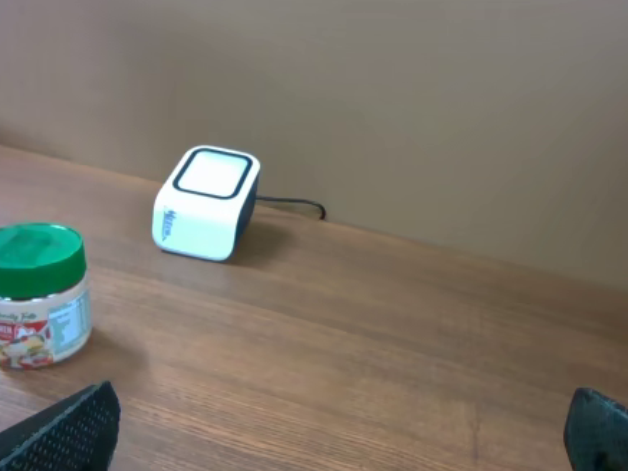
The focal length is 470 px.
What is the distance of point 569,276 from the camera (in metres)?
0.59

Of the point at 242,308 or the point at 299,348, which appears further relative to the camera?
the point at 242,308

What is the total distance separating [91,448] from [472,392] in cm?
34.5

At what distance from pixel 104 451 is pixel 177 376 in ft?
0.88

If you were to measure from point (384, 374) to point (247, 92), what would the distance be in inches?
15.66

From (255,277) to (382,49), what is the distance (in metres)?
0.30

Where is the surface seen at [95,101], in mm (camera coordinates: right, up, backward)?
(-301, 186, -661)

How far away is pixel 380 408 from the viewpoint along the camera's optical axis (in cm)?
34.4

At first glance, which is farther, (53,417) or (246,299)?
(246,299)

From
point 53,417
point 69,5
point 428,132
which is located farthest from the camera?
point 69,5

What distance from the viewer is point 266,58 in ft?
1.90

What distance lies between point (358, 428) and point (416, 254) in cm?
30.1

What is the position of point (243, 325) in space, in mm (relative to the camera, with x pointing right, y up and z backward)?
(-61, -79, -413)

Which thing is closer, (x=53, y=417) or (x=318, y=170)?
(x=53, y=417)

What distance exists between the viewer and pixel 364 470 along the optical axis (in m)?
0.29

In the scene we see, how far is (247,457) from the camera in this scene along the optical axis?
0.962 feet

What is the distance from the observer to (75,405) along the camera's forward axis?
0.273 ft

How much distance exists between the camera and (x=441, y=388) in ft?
1.22

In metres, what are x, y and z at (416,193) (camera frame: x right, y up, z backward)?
(0.134, 0.055, -0.603)

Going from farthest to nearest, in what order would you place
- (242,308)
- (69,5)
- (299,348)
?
(69,5)
(242,308)
(299,348)

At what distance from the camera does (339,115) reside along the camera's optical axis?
0.59 meters

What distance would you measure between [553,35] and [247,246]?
0.41 m

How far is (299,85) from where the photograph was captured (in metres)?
0.58
